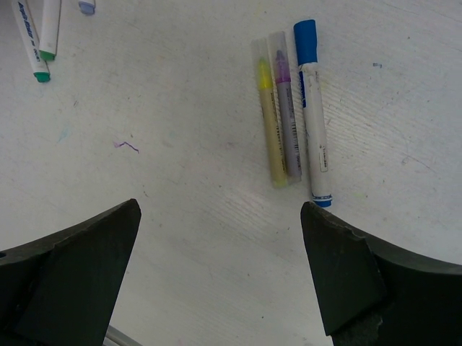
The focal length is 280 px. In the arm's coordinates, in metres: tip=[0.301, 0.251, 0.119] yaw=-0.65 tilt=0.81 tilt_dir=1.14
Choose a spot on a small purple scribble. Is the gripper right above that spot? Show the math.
Small purple scribble: pixel (124, 143)
Where the gripper would land: (250, 184)
Gap right in the image ≈ -0.121 m
Gap up in the image ≈ 0.035 m
Image right, in the arm's axes = (cos(yaw), sin(yaw)) = (cos(-0.65), sin(-0.65)) = (0.796, -0.605)
Image up, in the arm's axes = (-sin(yaw), cos(yaw)) = (0.605, 0.796)
Move = gap right × image right + gap up × image up = -0.121 × (0.796, -0.605) + 0.035 × (0.605, 0.796) = (-0.075, 0.101) m
Goal = tip + move = (0.301, 0.251) + (-0.075, 0.101) = (0.226, 0.352) m
Distance to move = √((-0.075)² + 0.101²) = 0.126 m
Lined up (within 0.02 m)? 0.126 ≥ 0.02, so no
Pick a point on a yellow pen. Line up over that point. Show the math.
Yellow pen: pixel (263, 77)
Where the gripper would land: (250, 184)
Gap right in the image ≈ 0.011 m
Gap up in the image ≈ 0.089 m
Image right, in the arm's axes = (cos(yaw), sin(yaw)) = (cos(-0.65), sin(-0.65)) = (0.796, -0.605)
Image up, in the arm's axes = (-sin(yaw), cos(yaw)) = (0.605, 0.796)
Move = gap right × image right + gap up × image up = 0.011 × (0.796, -0.605) + 0.089 × (0.605, 0.796) = (0.063, 0.064) m
Goal = tip + move = (0.301, 0.251) + (0.063, 0.064) = (0.364, 0.315) m
Distance to move = √(0.063² + 0.064²) = 0.090 m
Lined up before the move (within 0.02 m)? 0.090 ≥ 0.02, so no
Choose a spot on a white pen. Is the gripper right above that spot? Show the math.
White pen: pixel (45, 42)
Where the gripper would land: (250, 184)
Gap right in the image ≈ -0.191 m
Gap up in the image ≈ 0.129 m
Image right, in the arm's axes = (cos(yaw), sin(yaw)) = (cos(-0.65), sin(-0.65)) = (0.796, -0.605)
Image up, in the arm's axes = (-sin(yaw), cos(yaw)) = (0.605, 0.796)
Move = gap right × image right + gap up × image up = -0.191 × (0.796, -0.605) + 0.129 × (0.605, 0.796) = (-0.074, 0.218) m
Goal = tip + move = (0.301, 0.251) + (-0.074, 0.218) = (0.227, 0.469) m
Distance to move = √((-0.074)² + 0.218²) = 0.230 m
Lined up (within 0.02 m)? 0.230 ≥ 0.02, so no
